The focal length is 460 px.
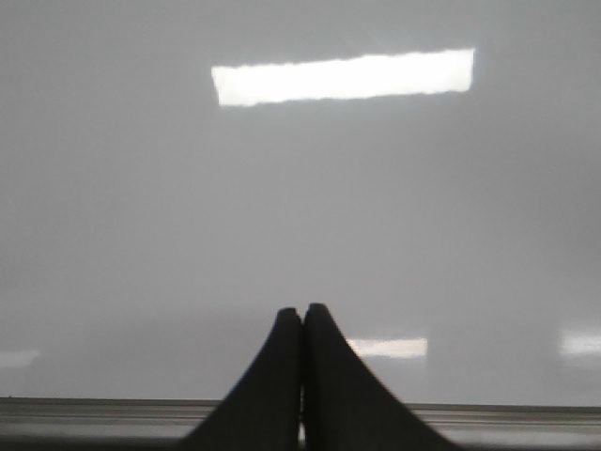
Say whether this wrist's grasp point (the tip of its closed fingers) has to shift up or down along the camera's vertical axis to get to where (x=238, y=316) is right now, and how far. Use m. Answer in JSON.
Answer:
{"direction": "down", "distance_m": 0.020}

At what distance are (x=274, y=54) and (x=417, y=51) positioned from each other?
8.2cm

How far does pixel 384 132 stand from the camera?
0.841 feet

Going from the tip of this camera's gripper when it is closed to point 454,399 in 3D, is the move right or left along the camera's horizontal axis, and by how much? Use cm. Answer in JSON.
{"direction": "right", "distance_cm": 7.3}

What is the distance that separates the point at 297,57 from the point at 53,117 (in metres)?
0.144

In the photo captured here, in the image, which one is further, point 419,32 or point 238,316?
point 419,32

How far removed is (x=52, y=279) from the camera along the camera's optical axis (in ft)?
0.802

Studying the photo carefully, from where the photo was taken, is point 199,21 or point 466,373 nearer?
point 466,373

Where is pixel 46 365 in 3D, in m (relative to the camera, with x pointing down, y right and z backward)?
(0.075, -0.130, -0.235)

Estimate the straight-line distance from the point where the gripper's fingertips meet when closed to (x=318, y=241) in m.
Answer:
0.131

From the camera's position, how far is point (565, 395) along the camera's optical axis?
8.97 inches

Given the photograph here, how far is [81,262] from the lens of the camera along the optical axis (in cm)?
24.6

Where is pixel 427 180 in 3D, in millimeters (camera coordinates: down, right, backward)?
(-19, 67, -251)

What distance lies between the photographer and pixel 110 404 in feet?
0.756

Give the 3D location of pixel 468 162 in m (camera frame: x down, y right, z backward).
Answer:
(-0.029, 0.089, -0.251)

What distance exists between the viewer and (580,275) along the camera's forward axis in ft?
0.784

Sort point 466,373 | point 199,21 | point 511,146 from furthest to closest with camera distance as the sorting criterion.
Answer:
1. point 199,21
2. point 511,146
3. point 466,373

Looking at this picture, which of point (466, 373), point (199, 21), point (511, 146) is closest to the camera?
point (466, 373)

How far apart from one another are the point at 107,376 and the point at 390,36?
241 mm

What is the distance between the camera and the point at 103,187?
0.840 feet

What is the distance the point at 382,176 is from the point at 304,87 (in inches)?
2.69

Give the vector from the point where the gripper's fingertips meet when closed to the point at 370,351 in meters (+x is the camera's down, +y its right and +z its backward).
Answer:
(0.037, 0.033, -0.117)

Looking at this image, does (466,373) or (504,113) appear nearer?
(466,373)

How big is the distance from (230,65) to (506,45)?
15.8 cm

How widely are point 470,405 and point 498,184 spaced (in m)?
0.114

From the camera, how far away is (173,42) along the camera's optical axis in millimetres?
276

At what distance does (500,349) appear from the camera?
0.233 m
